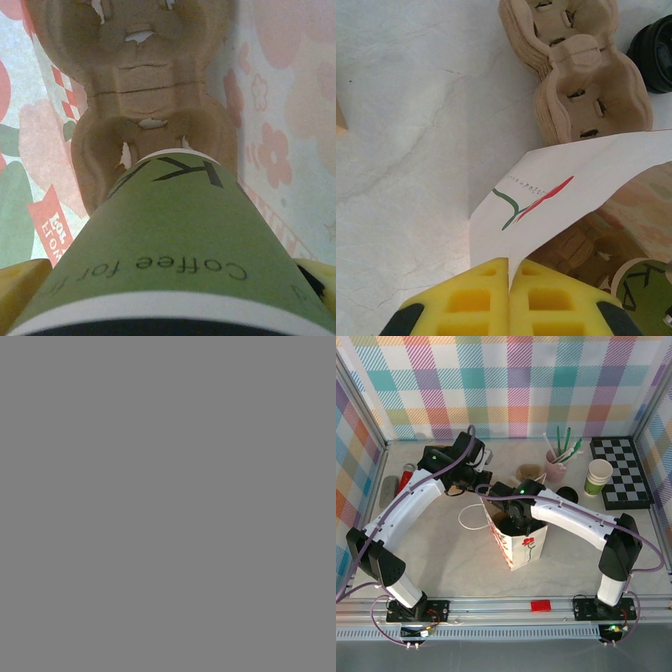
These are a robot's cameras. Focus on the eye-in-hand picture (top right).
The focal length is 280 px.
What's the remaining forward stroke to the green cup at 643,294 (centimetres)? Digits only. 8.0
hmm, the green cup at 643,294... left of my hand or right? right
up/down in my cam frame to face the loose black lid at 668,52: up
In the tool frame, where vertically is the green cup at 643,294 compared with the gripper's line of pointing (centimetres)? 10.9 down
